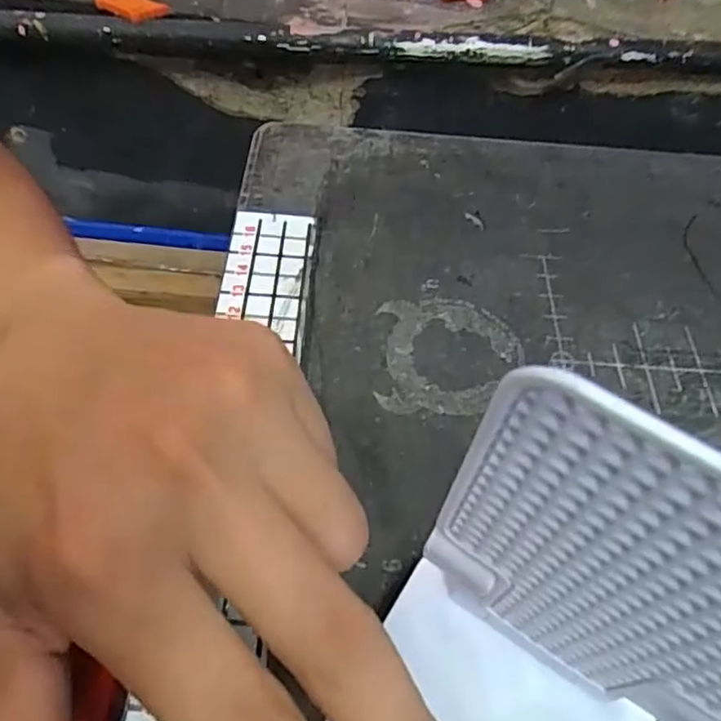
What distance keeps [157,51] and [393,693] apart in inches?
23.60

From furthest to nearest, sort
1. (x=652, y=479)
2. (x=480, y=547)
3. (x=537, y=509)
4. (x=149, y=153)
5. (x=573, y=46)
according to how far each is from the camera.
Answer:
(x=149, y=153), (x=573, y=46), (x=480, y=547), (x=537, y=509), (x=652, y=479)

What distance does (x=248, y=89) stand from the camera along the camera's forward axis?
0.623 m

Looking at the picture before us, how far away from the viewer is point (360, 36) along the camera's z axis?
524 mm

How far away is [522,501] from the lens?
0.099 m

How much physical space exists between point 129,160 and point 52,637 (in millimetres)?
623

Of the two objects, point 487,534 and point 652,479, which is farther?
point 487,534

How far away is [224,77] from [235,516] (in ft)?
1.922

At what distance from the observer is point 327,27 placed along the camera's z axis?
0.536m

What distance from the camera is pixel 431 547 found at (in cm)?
13.8

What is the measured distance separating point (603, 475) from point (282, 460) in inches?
3.11

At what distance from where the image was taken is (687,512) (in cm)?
7.7

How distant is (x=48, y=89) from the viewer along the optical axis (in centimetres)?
59.7

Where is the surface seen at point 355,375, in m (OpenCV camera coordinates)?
(-0.002, 0.005, 0.216)

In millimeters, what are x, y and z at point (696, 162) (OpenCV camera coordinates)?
(156, -92, 286)

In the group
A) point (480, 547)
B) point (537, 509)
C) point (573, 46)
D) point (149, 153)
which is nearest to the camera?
point (537, 509)

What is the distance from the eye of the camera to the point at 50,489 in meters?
0.129

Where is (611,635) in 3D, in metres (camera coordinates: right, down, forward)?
(0.045, 0.049, 0.116)

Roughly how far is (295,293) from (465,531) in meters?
0.133

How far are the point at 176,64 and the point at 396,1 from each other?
0.218 meters

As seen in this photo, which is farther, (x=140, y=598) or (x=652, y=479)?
(x=140, y=598)

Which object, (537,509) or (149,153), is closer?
(537,509)

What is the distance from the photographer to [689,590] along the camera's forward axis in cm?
8.9
